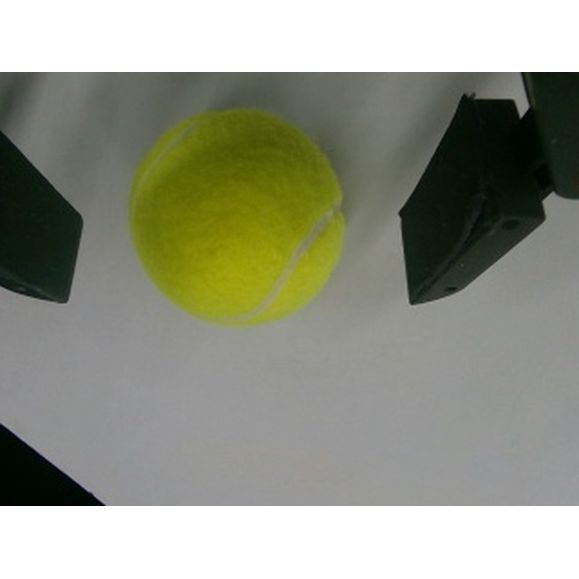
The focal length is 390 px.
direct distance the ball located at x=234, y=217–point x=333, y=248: 32mm
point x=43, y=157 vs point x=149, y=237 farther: point x=43, y=157
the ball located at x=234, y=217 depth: 95mm
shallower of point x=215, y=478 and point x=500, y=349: point x=500, y=349
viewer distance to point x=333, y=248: 113mm
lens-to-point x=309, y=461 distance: 192mm
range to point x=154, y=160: 104mm
